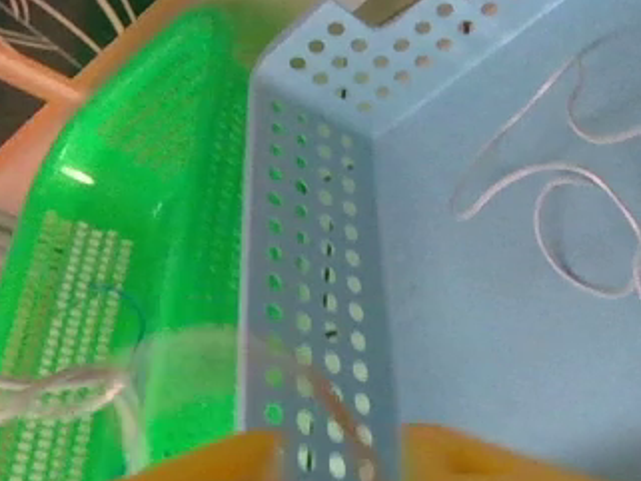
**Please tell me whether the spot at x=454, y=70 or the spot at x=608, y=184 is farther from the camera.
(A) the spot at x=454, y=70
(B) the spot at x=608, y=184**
A

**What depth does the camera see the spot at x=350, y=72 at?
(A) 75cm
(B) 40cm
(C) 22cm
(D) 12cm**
B

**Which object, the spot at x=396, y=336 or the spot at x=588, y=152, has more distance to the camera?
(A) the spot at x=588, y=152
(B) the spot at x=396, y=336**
B

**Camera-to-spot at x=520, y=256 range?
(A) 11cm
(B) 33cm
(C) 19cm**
B

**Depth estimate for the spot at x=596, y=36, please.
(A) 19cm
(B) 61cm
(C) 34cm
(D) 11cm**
C

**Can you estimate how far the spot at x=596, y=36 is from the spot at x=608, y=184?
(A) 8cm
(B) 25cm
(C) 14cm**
A

